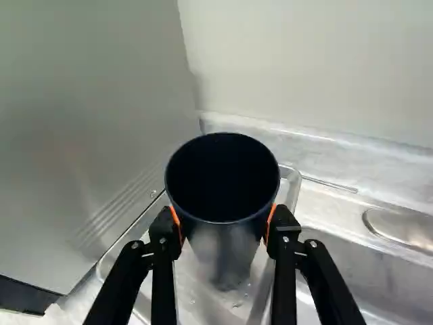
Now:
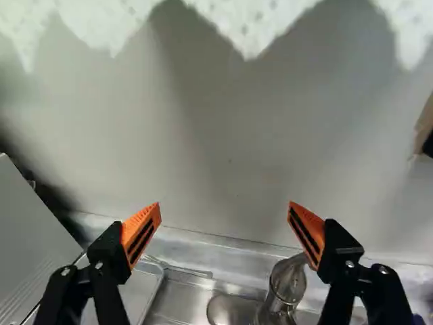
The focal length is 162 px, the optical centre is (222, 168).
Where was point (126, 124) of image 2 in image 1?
out of view
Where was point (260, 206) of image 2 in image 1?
out of view
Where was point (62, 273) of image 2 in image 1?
on the gripper
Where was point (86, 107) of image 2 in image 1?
out of view
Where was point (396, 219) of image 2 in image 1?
out of view
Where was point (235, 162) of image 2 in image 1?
out of view
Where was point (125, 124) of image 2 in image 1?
out of view
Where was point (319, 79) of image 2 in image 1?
out of view
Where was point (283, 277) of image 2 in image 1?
out of view
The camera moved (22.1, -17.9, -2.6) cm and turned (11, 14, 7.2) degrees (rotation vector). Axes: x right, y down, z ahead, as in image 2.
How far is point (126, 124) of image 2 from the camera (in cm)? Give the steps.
Match in image 1: out of view, so can't triangulate
Estimated depth ≈ 26.5 cm
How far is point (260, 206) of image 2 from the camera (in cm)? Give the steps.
Match in image 1: out of view, so can't triangulate
Estimated depth ≈ 30.2 cm
